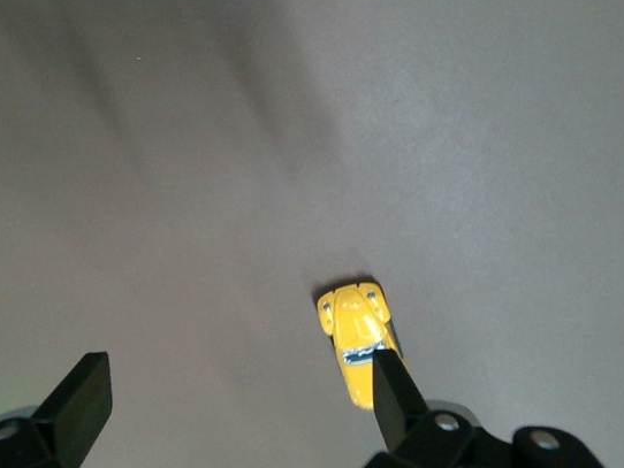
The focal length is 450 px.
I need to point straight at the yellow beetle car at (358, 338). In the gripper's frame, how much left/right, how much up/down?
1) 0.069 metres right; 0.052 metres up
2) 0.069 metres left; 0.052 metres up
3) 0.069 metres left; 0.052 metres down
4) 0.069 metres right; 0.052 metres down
4) 0.069 metres right; 0.052 metres down

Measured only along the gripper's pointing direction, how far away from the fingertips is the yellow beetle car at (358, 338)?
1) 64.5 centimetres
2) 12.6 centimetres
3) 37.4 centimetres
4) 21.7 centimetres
2) 12.6 centimetres

